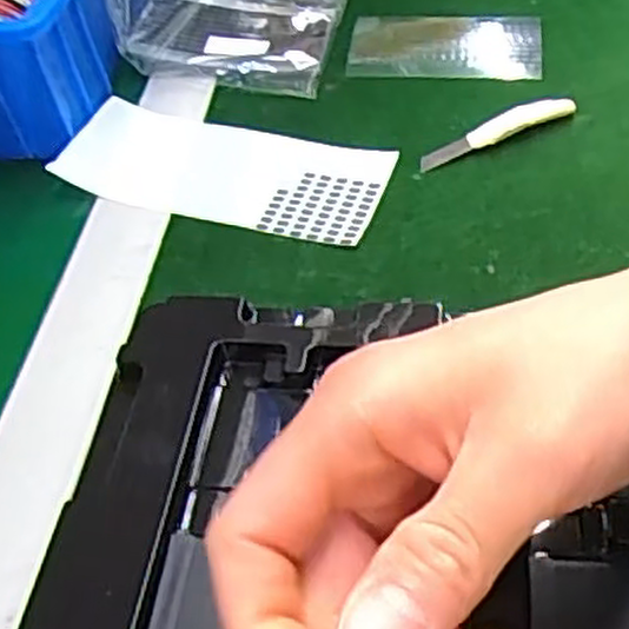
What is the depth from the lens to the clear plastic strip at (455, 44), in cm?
51.4
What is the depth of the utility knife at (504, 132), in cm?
45.1
